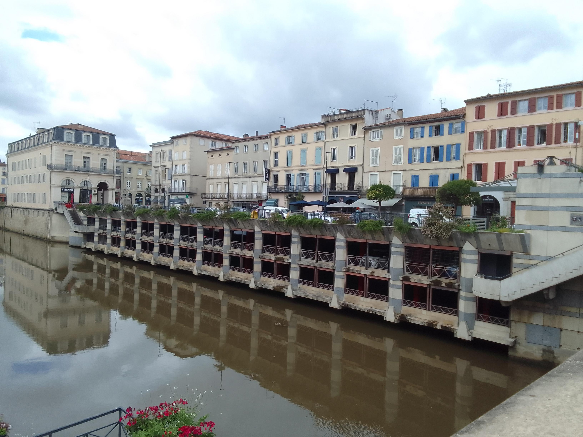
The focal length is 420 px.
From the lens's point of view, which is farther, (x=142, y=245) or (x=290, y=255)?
(x=142, y=245)

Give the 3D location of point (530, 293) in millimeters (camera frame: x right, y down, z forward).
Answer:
(11152, 3478, 19438)

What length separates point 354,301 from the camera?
29000 millimetres

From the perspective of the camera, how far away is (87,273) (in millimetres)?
45875

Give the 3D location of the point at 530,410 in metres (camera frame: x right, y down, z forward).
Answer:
(5.08, 4.07, 8.84)

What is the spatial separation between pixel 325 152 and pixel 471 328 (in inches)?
1219

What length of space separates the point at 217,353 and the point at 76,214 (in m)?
52.5

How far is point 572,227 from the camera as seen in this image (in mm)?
19641

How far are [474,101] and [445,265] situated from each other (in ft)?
60.3

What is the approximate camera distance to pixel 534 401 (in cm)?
930

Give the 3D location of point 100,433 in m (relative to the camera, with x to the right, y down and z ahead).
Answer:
(-6.84, 7.70, 14.89)

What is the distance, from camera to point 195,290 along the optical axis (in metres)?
37.7

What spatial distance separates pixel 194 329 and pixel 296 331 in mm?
6813

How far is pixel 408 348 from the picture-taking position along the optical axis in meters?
23.8

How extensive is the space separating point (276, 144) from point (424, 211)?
3028cm

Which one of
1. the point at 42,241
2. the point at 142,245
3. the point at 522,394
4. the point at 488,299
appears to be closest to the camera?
the point at 522,394

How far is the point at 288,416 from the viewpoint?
54.7 ft

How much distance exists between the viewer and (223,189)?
64.6 m

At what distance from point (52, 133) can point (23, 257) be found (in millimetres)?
26888

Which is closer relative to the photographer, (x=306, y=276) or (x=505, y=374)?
(x=505, y=374)

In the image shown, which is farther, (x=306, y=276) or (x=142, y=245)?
(x=142, y=245)

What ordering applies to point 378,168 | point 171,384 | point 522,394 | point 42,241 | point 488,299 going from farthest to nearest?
point 42,241, point 378,168, point 488,299, point 171,384, point 522,394

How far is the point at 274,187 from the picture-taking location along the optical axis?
56.0m
